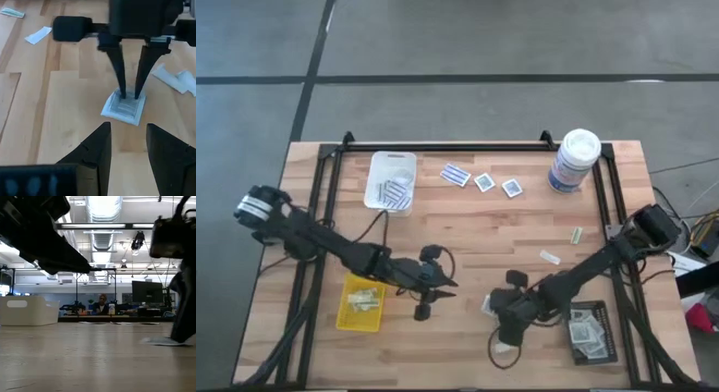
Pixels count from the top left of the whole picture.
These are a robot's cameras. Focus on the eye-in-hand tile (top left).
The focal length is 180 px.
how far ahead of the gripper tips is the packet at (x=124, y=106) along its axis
About 4.9 in.

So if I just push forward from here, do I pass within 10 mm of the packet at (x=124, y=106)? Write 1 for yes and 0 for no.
0

